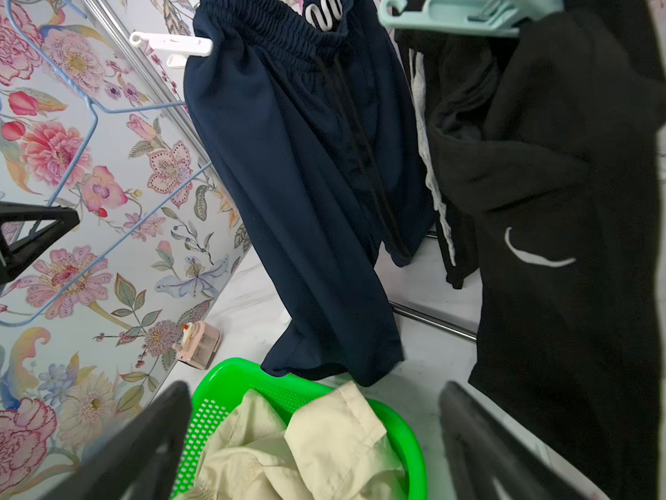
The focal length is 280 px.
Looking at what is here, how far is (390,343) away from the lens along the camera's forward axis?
45.5cm

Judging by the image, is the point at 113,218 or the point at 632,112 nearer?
the point at 632,112

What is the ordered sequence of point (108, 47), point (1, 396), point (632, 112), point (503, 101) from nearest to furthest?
point (632, 112)
point (503, 101)
point (1, 396)
point (108, 47)

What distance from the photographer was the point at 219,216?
0.885m

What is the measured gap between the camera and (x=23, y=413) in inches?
20.32

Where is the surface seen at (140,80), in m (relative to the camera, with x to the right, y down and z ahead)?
(-0.506, -0.415, 0.684)

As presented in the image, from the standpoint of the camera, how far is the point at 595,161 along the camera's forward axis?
0.091 metres

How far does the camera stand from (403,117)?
43.4 centimetres

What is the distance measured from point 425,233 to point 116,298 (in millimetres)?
726

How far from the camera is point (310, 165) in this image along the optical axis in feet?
1.061

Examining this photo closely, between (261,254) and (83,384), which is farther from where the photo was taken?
(83,384)

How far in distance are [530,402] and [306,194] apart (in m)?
0.303

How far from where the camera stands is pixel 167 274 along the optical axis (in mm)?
751

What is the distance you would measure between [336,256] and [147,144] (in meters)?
0.660

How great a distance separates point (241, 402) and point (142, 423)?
49.2cm

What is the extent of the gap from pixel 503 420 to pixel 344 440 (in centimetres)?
18.1

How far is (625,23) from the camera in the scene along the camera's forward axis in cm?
10.1

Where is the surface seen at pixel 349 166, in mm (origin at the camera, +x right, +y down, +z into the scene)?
(21, -109, 386)

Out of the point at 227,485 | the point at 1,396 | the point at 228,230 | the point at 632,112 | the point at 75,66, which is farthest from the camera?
the point at 228,230

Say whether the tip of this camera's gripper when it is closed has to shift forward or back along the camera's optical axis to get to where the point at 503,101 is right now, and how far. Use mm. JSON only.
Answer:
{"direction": "forward", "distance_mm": 23}

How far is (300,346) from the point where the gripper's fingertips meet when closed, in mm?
327

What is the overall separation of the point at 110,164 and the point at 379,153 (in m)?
0.648

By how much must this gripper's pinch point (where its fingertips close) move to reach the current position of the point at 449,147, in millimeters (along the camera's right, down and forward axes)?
(63, -94, 43)

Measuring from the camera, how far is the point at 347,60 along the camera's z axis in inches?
13.19

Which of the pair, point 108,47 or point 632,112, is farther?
point 108,47

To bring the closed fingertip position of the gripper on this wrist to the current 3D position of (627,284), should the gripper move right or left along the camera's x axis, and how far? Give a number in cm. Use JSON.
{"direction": "right", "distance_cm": 10.5}

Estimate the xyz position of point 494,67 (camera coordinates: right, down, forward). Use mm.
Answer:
(77, -82, 137)
